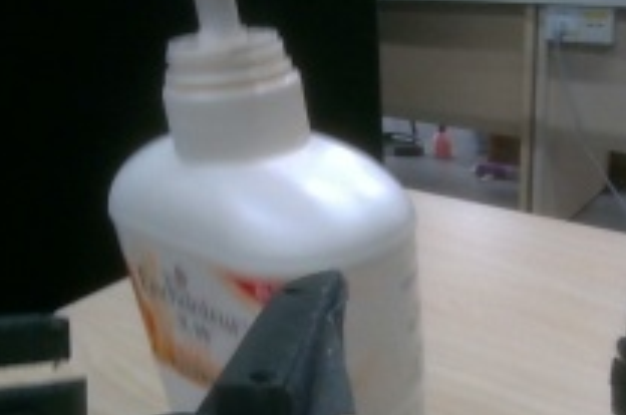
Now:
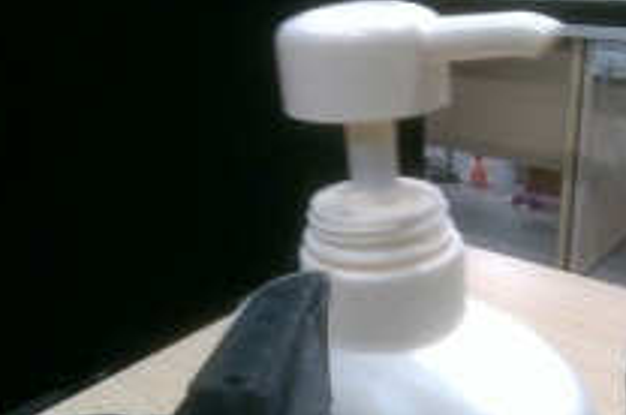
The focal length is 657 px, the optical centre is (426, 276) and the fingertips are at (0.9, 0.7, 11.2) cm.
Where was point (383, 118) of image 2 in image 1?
out of view
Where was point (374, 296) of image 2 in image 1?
[214, 112]
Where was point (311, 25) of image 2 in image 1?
out of view
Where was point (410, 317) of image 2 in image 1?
[251, 132]
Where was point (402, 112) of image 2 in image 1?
out of view
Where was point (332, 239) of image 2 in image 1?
[180, 69]
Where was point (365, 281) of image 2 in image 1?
[207, 100]
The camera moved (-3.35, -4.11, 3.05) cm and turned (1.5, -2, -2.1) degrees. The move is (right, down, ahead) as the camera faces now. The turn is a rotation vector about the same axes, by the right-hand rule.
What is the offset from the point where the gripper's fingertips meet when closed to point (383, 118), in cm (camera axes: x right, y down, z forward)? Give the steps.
Same point in image 1: out of view, so can't triangulate
Estimated depth ≈ 11.8 cm
Right of the camera = (x - centre x) * depth / focal length = (383 - 426) * 11.8 / 657 = -0.8 cm
Down from the camera = (y - centre y) * depth / focal length = (118 - 276) * 11.8 / 657 = -2.8 cm
Offset = (right, down, depth) - fingertips = (-0.8, -2.8, 11.8) - (0.9, 0.7, 11.2) = (-1.7, -3.5, 0.6) cm
Between the fingers? no
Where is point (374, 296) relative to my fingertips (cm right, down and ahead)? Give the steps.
Same point in image 1: (214, 112)
Lens distortion: small
With the camera's turn undone = (214, 112) rotated by (-1.5, 2, 2.1) degrees = (246, 125)
Shift in y = 125 - 296 = -171 px
Pixels from centre = 125 - 276 = -151 px
Depth = (focal length * move down - pixels from centre * move ahead) / shift = (657 * (-4.11) - (-151) * 3.05) / (-171) = (-2700.27 - (-460.55)) / (-171) = -2239.72 / (-171) = 13.1 cm
Right of the camera = (x - centre x) * depth / focal length = (374 - 426) * 13.1 / 657 = -1.0 cm
Down from the camera = (y - centre y) * depth / focal length = (296 - 276) * 13.1 / 657 = 0.4 cm
Offset = (right, down, depth) - fingertips = (-1.0, 0.4, 13.1) - (0.9, 0.7, 11.2) = (-1.9, -0.3, 1.9) cm
Between the fingers? no
